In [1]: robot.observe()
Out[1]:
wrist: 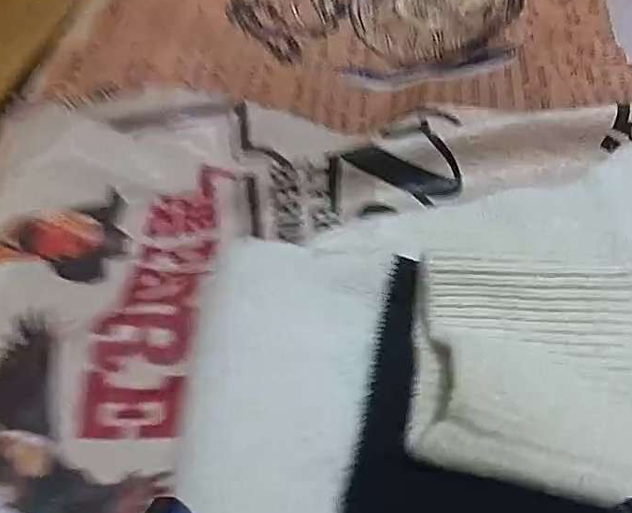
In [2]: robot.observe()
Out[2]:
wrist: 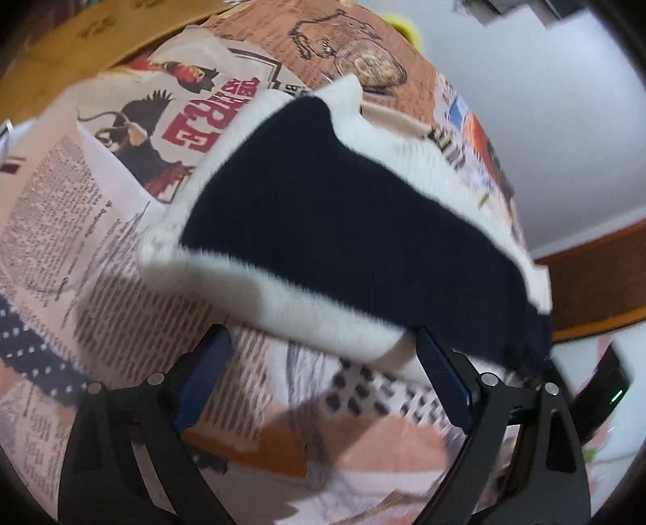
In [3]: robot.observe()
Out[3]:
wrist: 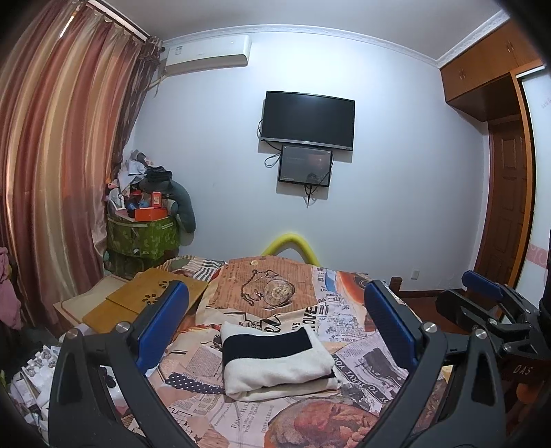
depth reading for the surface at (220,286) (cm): 81.9
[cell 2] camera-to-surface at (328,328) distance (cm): 10.6
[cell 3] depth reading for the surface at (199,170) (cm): 171.3
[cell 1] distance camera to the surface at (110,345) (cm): 19.3
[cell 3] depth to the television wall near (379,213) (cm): 164.2
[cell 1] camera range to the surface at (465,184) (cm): 27.1
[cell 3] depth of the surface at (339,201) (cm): 165.8
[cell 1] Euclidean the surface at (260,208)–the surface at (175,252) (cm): 4.5
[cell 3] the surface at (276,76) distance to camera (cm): 152.6
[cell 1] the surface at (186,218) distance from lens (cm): 27.8
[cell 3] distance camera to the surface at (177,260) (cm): 113.5
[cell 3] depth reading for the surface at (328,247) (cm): 172.7
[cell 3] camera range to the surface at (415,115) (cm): 146.3
